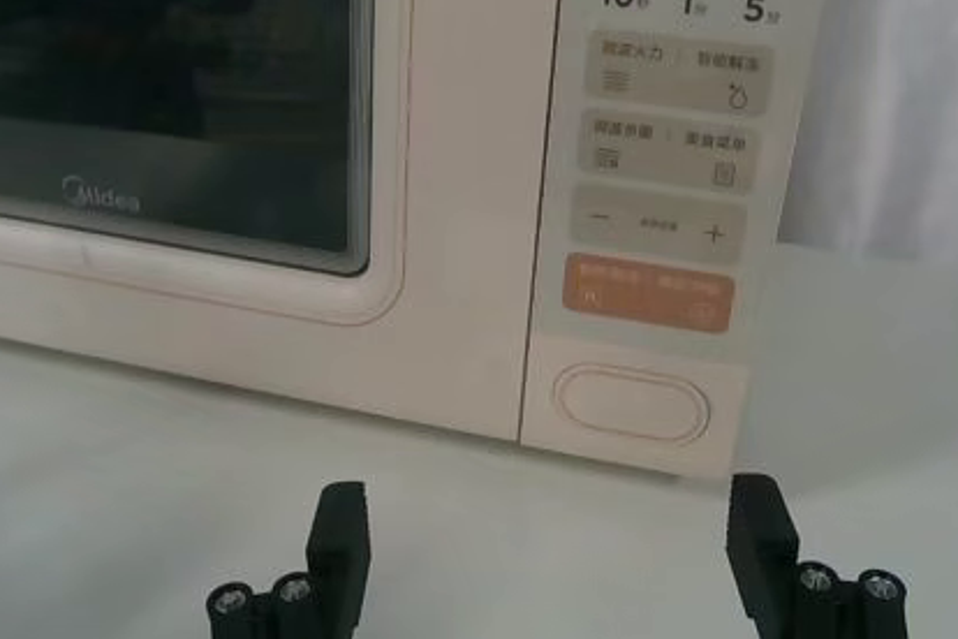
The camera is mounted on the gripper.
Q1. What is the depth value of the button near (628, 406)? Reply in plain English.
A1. Depth: 33.2 centimetres.

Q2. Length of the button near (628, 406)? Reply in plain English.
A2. I'd guess 5.6 centimetres.

